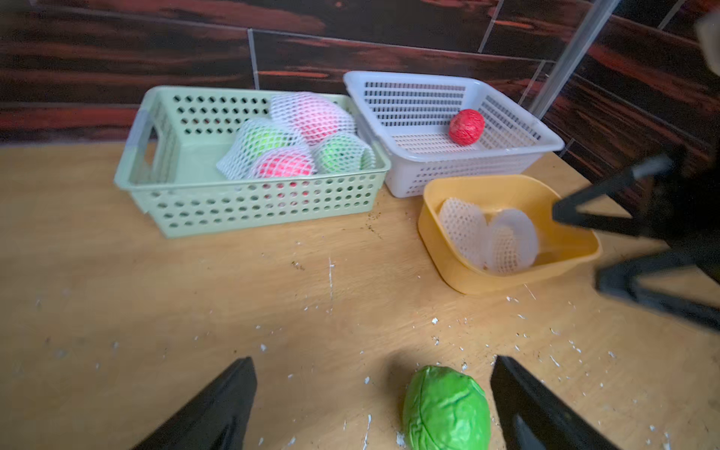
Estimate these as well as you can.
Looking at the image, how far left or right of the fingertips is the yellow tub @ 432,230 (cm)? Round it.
right 8
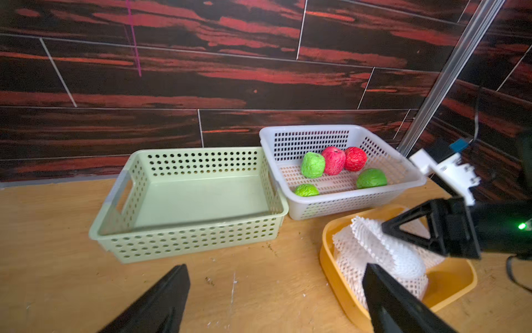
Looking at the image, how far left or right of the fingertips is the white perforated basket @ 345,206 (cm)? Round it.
right 16
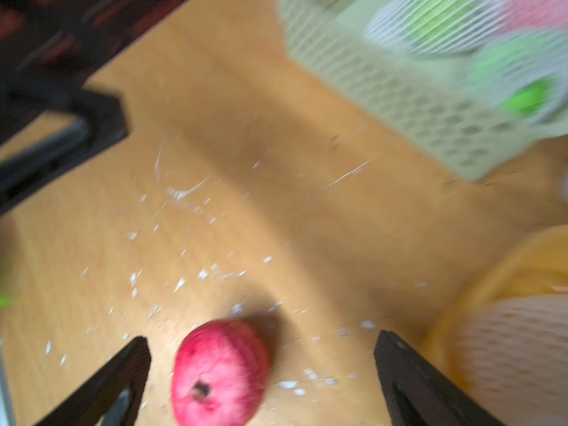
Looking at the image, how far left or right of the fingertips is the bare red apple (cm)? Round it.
left 3
